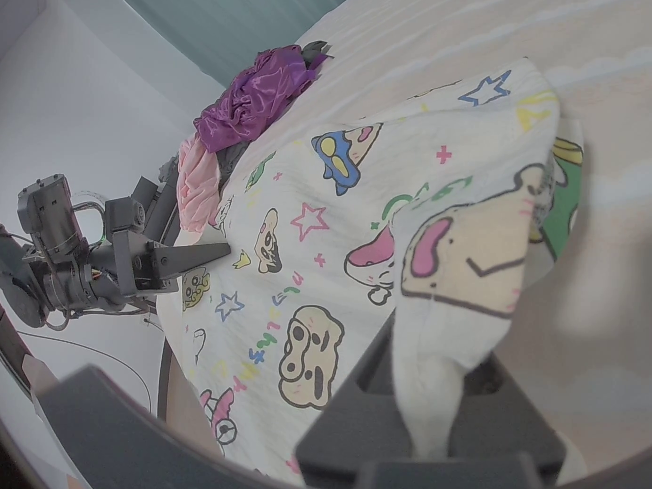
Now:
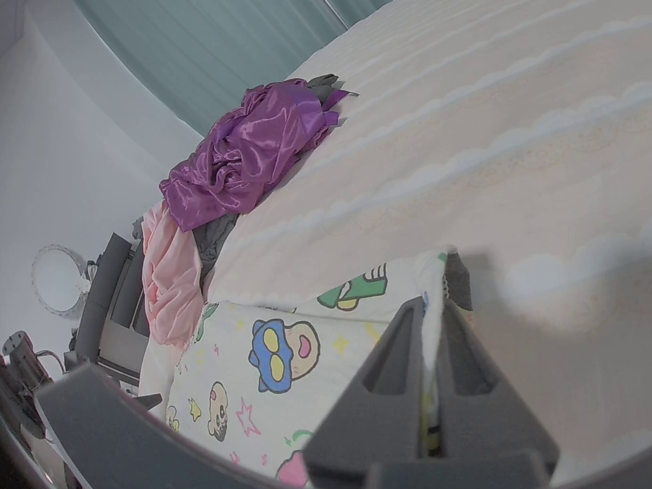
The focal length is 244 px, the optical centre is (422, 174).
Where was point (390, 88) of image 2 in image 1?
[348, 54]
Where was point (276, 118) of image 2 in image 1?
[275, 74]
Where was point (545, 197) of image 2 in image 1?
[367, 112]
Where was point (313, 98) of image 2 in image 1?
[300, 60]
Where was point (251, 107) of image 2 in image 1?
[260, 66]
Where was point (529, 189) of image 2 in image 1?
[364, 109]
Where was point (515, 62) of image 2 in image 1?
[406, 37]
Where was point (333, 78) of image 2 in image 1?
[322, 43]
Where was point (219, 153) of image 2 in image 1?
[236, 98]
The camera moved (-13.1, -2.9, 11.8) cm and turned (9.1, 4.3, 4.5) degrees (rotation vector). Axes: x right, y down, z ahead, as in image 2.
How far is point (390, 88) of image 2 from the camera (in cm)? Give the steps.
Same point in image 1: (348, 54)
Lens distortion: too large to triangulate
Depth ≈ 28.3 cm
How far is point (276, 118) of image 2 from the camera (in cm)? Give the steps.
Same point in image 1: (275, 74)
Lens distortion: too large to triangulate
Depth ≈ 28.4 cm
